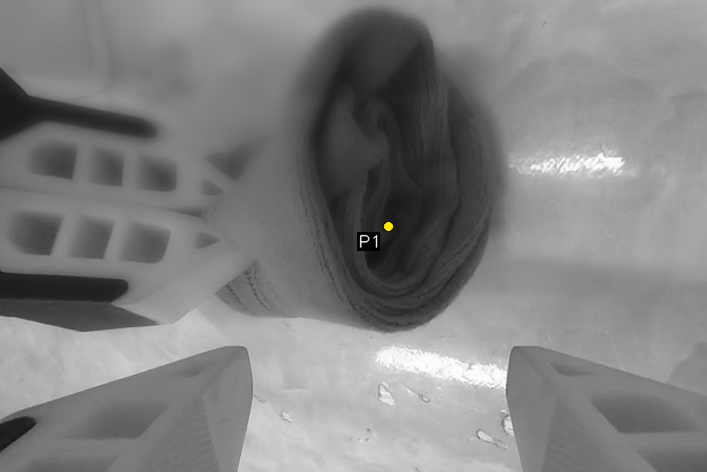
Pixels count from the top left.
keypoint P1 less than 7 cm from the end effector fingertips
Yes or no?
yes
